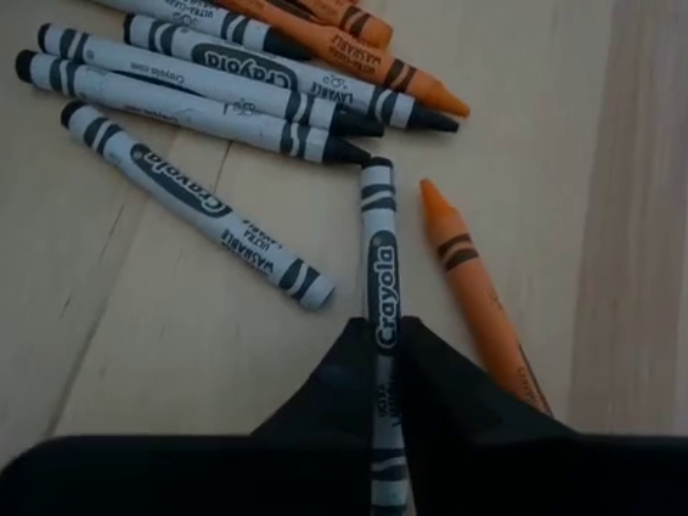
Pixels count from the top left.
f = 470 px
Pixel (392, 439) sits 10cm from the camera.
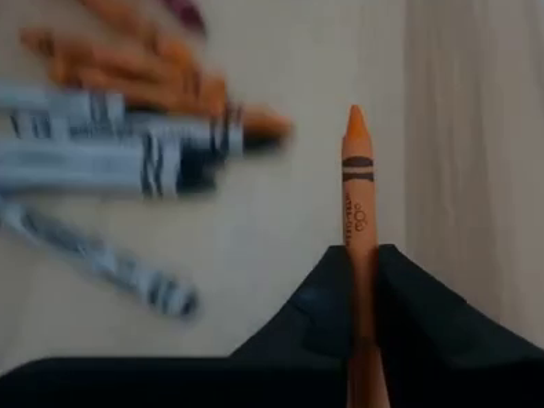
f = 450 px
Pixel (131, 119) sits 16cm from the camera.
